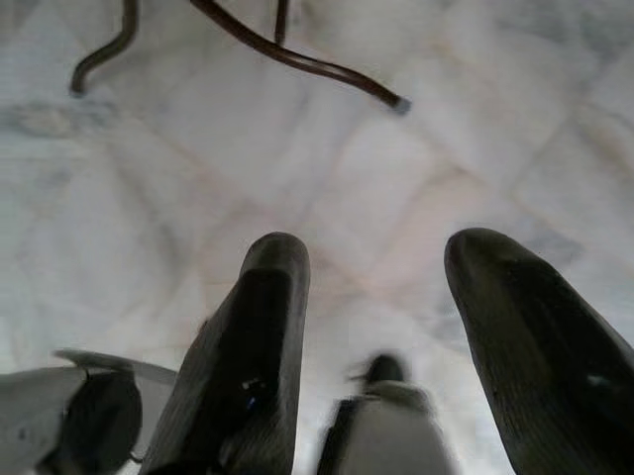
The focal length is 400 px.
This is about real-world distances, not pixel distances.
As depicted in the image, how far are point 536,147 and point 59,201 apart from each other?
893mm

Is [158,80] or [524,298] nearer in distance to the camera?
[524,298]

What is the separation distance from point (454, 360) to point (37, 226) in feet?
2.707

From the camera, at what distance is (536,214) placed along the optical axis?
624mm

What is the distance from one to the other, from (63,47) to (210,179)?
0.451 m

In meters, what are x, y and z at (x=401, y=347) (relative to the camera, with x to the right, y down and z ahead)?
(0.134, 0.178, 0.631)

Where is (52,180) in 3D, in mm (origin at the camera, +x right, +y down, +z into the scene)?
(-539, -111, 814)

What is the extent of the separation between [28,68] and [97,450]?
33.85 inches

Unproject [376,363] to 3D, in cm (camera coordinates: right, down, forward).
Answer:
(9.6, 20.5, 63.6)

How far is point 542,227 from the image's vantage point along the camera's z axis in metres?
0.618

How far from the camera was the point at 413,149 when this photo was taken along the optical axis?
0.675 m

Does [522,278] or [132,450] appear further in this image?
[132,450]

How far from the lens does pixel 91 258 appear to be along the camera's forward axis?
0.773 metres

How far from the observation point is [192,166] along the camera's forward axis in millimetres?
773

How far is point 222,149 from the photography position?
76.7cm

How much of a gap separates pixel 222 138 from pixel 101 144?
257 mm

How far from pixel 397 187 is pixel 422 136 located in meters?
0.099

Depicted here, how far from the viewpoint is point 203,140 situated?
30.81 inches

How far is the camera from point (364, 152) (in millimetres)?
688

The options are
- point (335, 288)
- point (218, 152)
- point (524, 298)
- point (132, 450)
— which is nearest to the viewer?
point (524, 298)

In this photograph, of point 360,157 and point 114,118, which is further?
point 114,118

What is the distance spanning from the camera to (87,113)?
0.820 m

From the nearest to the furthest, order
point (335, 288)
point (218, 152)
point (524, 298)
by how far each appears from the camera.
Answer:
point (524, 298) < point (335, 288) < point (218, 152)
